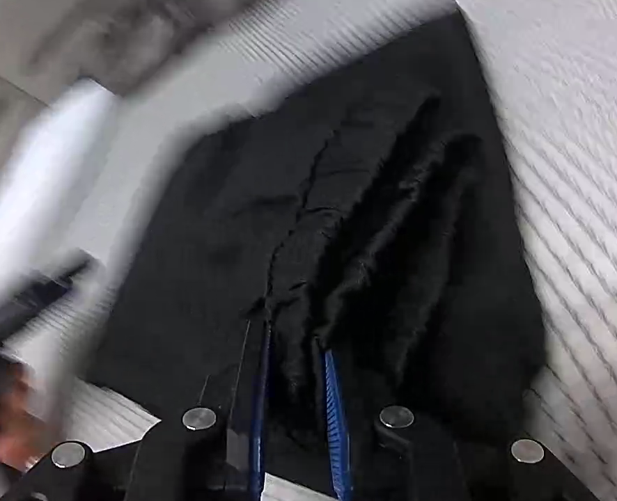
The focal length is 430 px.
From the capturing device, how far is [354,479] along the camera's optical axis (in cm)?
6.9

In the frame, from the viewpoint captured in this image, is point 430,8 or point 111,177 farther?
point 111,177

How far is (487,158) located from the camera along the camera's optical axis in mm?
182

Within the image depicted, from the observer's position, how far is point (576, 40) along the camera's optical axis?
0.585ft

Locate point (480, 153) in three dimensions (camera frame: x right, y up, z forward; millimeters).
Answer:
(80, 44, 183)

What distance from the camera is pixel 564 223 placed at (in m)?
0.15

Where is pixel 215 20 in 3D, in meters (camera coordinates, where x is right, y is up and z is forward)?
(-0.149, 0.372, 0.611)

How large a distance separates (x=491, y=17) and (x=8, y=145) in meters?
1.32

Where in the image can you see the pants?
[344,197]

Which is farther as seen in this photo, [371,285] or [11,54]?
[11,54]

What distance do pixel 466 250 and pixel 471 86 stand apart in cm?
10.8

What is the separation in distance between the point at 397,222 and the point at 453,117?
0.08 m

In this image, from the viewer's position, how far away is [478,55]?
0.23 meters

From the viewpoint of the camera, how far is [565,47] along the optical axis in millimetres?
182

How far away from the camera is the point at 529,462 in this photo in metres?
0.07

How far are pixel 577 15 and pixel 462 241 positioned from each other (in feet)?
0.54

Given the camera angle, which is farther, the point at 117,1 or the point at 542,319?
the point at 117,1

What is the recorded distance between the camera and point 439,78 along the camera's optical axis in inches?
8.95
